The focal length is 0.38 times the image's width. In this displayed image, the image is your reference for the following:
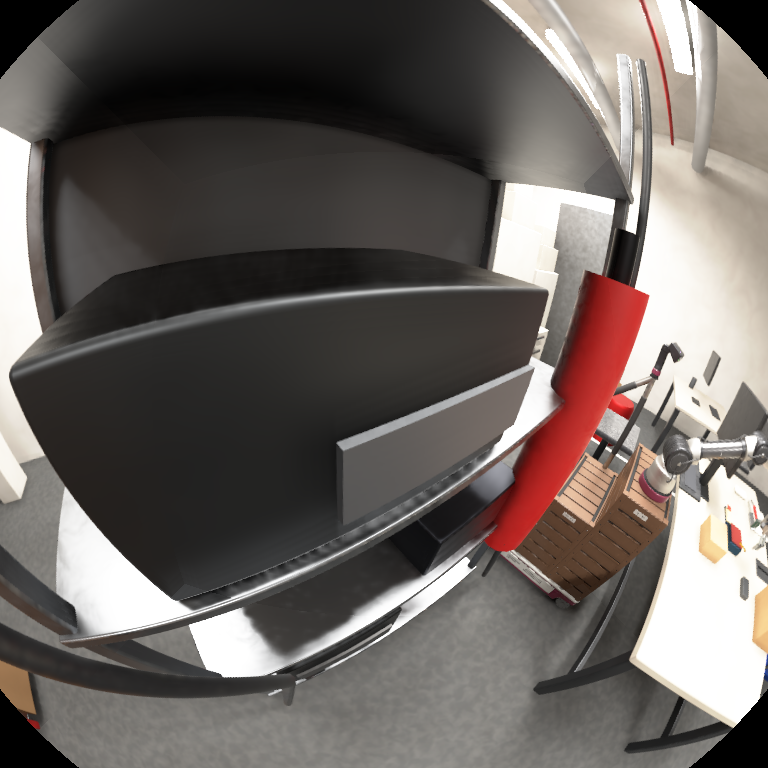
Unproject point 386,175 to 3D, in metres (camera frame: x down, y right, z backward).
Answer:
(-0.501, 0.006, -0.589)

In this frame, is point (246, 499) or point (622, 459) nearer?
point (246, 499)

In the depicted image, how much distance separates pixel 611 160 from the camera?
310 millimetres

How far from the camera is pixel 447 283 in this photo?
0.25 metres

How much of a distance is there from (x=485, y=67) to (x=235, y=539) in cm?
55.9

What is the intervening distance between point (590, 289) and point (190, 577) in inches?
33.61

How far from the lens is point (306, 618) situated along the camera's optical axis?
0.61 meters

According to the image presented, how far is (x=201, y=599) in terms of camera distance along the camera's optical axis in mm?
212

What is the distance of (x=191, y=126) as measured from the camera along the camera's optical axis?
11.86 inches

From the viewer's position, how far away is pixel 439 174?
668mm

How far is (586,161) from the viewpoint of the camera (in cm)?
36.7

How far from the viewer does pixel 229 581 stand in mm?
232

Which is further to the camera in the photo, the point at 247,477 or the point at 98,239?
the point at 98,239

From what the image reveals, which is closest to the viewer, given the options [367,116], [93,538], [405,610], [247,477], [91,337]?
[91,337]

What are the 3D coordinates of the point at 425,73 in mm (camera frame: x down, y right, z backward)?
(-395, 53, -223)

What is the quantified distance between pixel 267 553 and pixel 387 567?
2.212 feet

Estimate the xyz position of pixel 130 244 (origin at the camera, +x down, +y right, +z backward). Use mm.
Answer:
(-249, -452, -347)

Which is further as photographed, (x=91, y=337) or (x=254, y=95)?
(x=254, y=95)

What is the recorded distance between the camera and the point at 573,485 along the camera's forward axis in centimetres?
117.0

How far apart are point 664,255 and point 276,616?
16.852 ft

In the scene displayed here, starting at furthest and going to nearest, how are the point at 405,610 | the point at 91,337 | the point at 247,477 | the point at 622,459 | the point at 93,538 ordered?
the point at 622,459 > the point at 405,610 > the point at 93,538 > the point at 247,477 > the point at 91,337

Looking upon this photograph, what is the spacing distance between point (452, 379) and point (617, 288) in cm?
52.5

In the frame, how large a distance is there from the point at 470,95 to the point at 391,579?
1.11 metres
